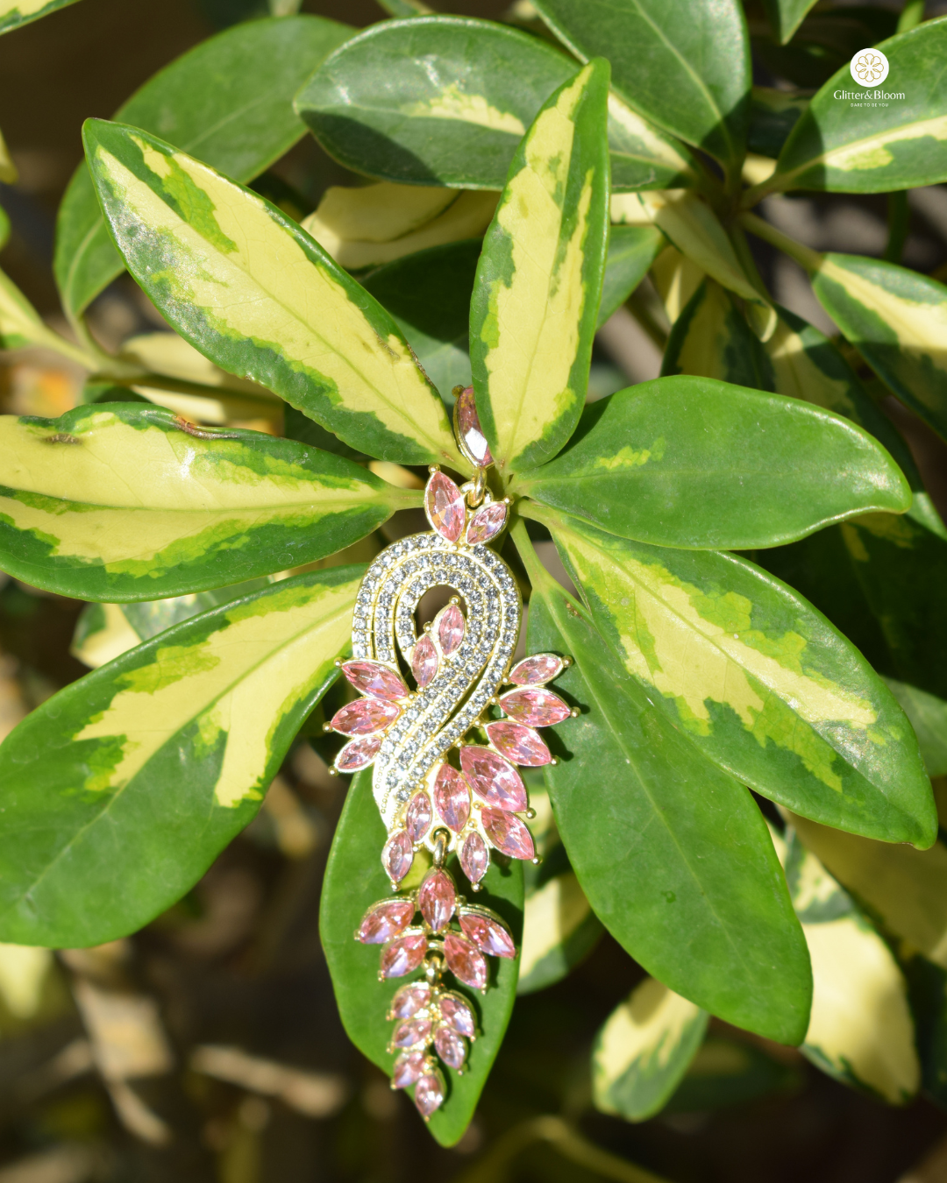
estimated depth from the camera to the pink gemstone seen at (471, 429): 13.3 centimeters
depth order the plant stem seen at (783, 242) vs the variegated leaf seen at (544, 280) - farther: The plant stem
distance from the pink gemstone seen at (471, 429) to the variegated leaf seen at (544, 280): 2.0 centimeters
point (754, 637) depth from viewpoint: 12.0 centimeters
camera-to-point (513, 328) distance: 12.2 centimeters
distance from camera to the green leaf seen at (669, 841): 12.8 centimeters
